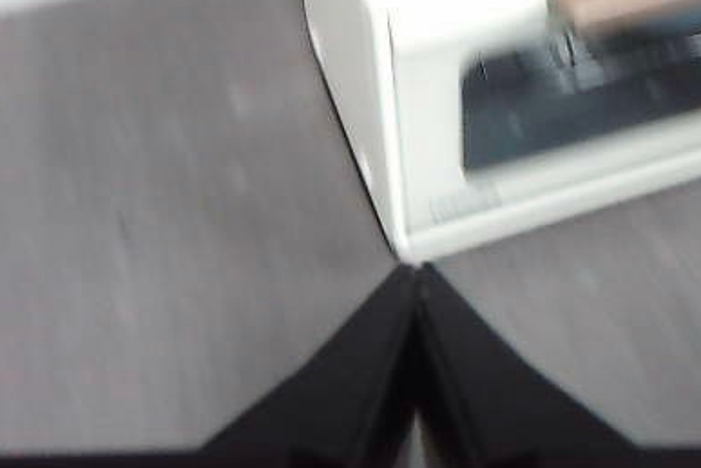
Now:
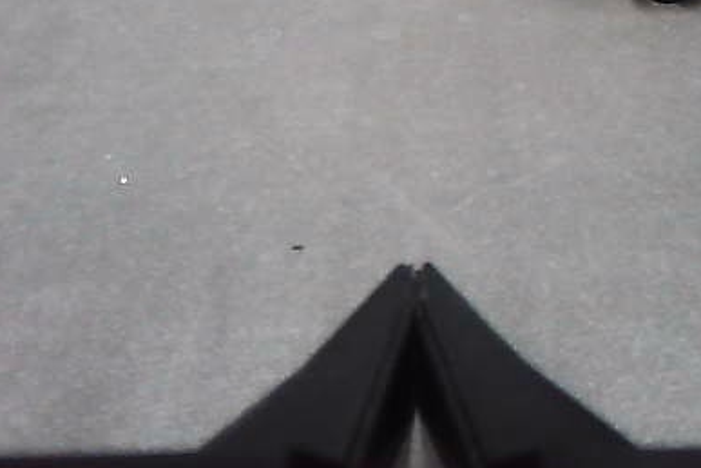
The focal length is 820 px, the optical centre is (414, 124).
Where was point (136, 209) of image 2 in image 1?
out of view
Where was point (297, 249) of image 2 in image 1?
out of view
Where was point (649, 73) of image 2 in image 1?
hidden
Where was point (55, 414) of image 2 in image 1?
out of view
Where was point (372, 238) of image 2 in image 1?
out of view
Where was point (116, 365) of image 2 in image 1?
out of view
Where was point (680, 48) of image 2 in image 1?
hidden
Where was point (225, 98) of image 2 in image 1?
hidden
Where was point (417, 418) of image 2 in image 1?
on the gripper
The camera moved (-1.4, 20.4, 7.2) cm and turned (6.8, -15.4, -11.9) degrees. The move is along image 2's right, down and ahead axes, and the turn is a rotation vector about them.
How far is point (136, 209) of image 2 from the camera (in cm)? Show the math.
Match in image 1: out of view, so can't triangulate
Depth ≈ 29.9 cm
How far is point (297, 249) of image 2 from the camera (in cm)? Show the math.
Match in image 1: out of view, so can't triangulate
Depth ≈ 28.0 cm
